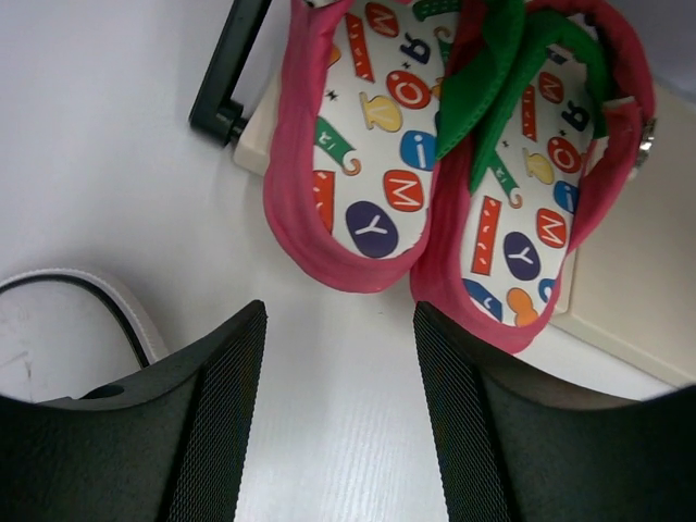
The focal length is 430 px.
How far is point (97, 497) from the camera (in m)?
0.055
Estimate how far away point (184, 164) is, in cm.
23.5
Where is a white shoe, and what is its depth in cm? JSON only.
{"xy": [76, 332], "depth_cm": 16.3}
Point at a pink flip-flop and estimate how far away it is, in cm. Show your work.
Location: (523, 193)
Opposite edges: (473, 133), (610, 207)
Size in the image = √((610 − 473)² + (207 − 133)²) = 156 px
Real size ≈ 8.3 cm
Depth = focal length × real size / size in the image = 430 × 8.3 / 156 = 22.9 cm
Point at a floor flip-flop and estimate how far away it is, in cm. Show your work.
Location: (351, 174)
Opposite edges: (276, 127), (436, 150)
Size in the image = √((436 − 276)² + (150 − 127)²) = 162 px
Real size ≈ 8.0 cm
Depth = focal length × real size / size in the image = 430 × 8.0 / 162 = 21.2 cm
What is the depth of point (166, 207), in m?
0.227
